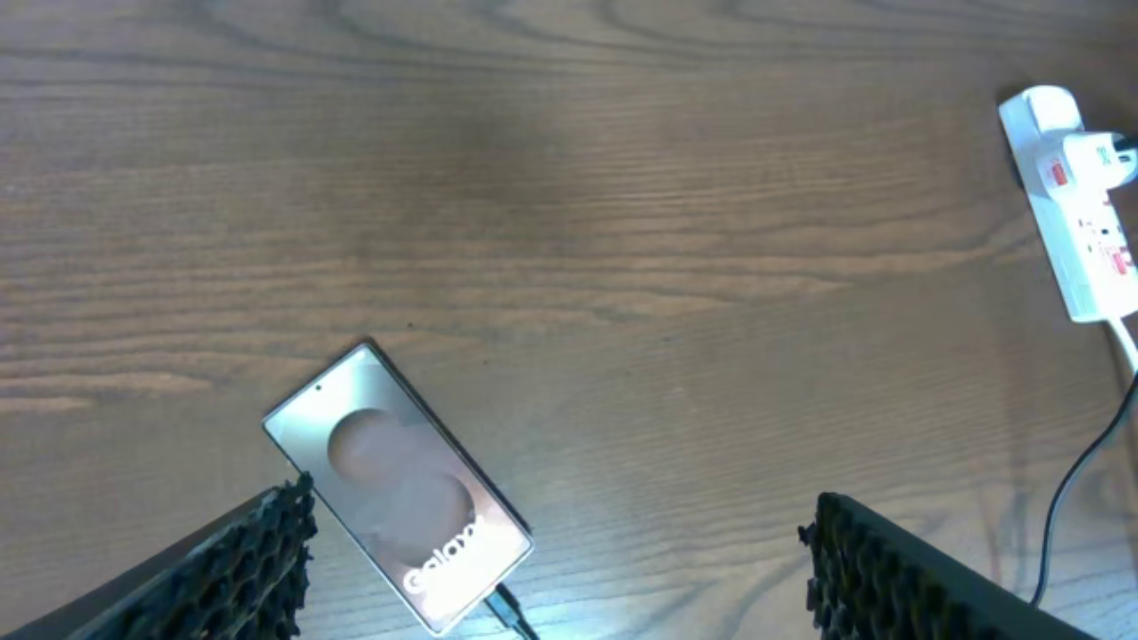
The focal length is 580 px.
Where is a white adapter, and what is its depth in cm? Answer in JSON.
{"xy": [1076, 162], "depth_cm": 45.0}
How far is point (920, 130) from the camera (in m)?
0.495
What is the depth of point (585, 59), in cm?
43.7
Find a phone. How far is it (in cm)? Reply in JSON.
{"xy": [440, 534], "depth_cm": 34.4}
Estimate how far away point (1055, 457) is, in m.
0.457
